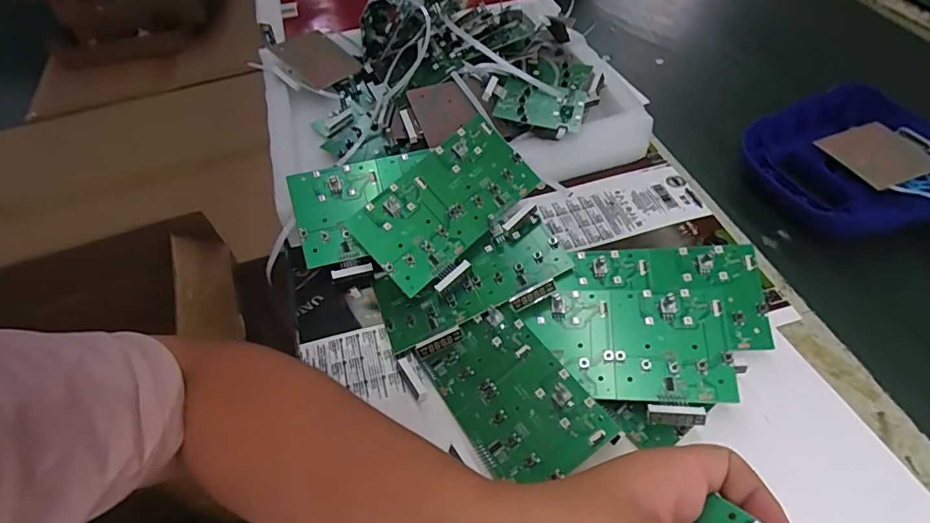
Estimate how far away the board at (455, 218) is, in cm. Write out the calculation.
Opposite edges: (377, 264), (510, 147)
Actual size ≈ 14.6 cm
Size in pixels = sqrt((510 - 377)^2 + (264 - 147)^2) = 177 px
Focal length ≈ 500 px
Distance = focal length * actual size / size in pixels = 500 * 14.6 / 177 = 41.2 cm
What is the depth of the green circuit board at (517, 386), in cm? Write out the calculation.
Opposite edges: (468, 321), (569, 474)
Actual size ≈ 12.2 cm
Size in pixels = sqrt((569 - 468)^2 + (474 - 321)^2) = 183 px
Distance = focal length * actual size / size in pixels = 500 * 12.2 / 183 = 33.3 cm
